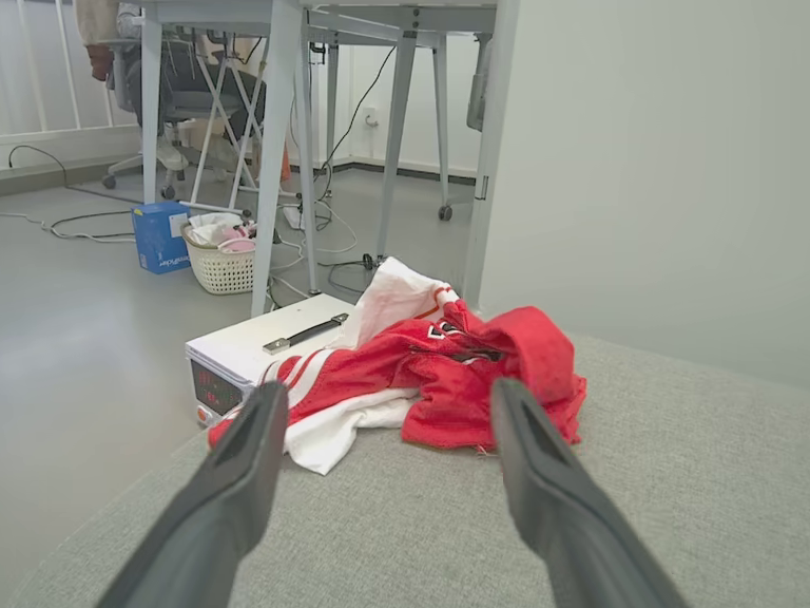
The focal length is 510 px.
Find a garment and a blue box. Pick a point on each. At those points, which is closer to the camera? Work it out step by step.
Garment: at (412, 381), depth ≈ 36.3 cm
Blue box: at (159, 217), depth ≈ 154.4 cm
Comparison: 36.3 < 154.4
Answer: garment
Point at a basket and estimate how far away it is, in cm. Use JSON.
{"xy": [225, 270], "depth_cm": 143.1}
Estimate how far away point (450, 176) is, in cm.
302.4
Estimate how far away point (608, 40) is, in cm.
58.8
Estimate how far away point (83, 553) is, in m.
0.29
